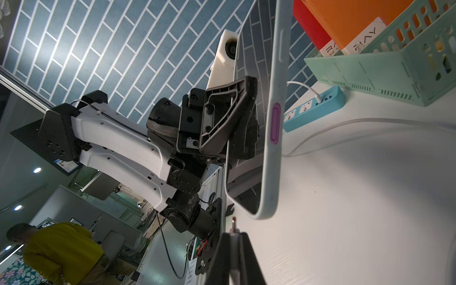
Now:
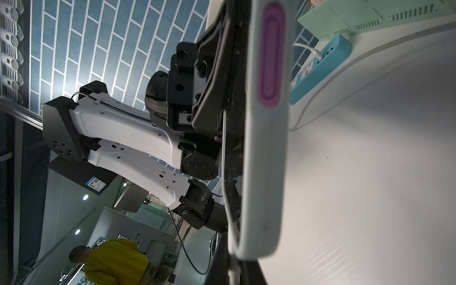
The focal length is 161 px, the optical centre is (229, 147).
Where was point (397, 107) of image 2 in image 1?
[376, 167]
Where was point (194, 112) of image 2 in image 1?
moved
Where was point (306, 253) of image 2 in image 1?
[289, 272]
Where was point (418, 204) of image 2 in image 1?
[382, 249]
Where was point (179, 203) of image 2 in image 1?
[166, 205]
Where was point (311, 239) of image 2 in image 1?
[294, 260]
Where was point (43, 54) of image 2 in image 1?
[36, 14]
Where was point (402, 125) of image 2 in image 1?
[378, 183]
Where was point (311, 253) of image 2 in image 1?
[293, 273]
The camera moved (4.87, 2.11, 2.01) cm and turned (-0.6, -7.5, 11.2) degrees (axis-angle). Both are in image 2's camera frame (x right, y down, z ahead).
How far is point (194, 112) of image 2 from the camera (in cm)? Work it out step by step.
Same point in image 1: it moved, so can't triangulate
Depth ≈ 12.0 cm
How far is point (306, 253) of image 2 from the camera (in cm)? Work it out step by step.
Same point in image 1: (289, 272)
Lens distortion: small, but non-square pixels can throw off triangulation
Depth ≈ 18.7 cm
